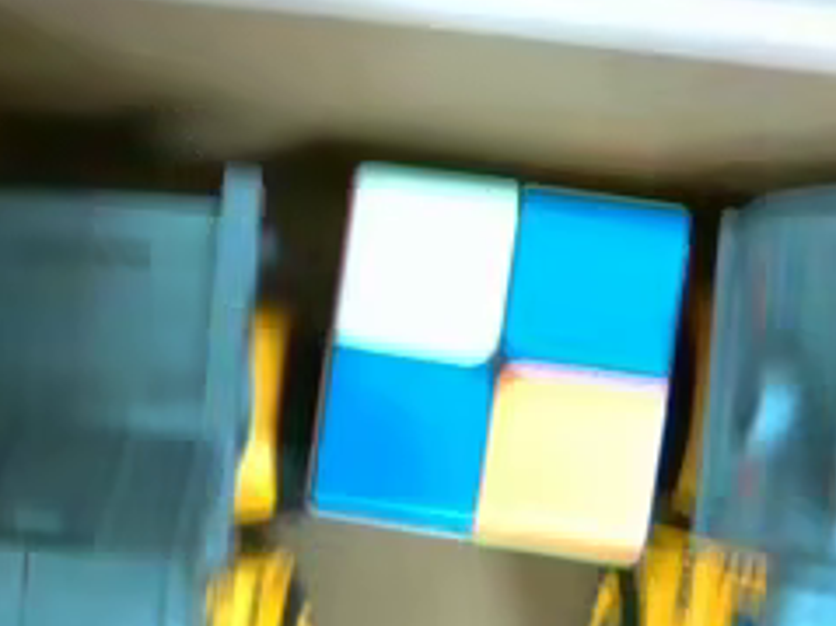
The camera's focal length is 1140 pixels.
the two-by-two colour cube physical width ... 5.0 centimeters.
the two-by-two colour cube distance from lens ... 16.9 centimeters.
